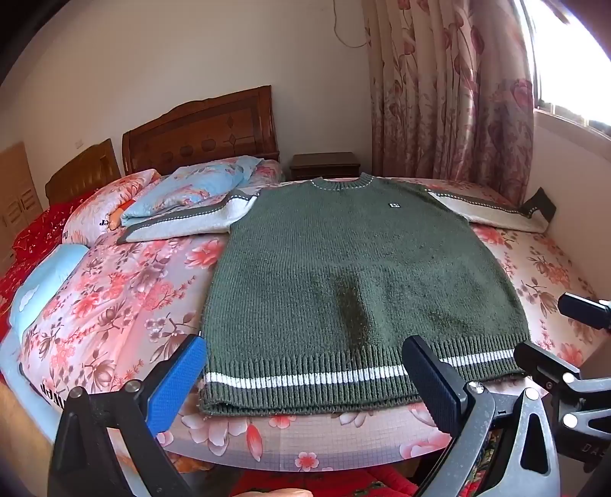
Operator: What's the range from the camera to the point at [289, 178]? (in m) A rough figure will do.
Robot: 1.68 m
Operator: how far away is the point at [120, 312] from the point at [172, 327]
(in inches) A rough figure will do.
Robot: 5 in
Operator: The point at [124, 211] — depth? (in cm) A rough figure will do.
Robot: 89 cm
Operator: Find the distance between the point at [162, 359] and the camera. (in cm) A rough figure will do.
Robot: 22 cm
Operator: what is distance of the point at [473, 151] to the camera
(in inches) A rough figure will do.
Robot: 20 in
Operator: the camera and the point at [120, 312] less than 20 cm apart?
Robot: No
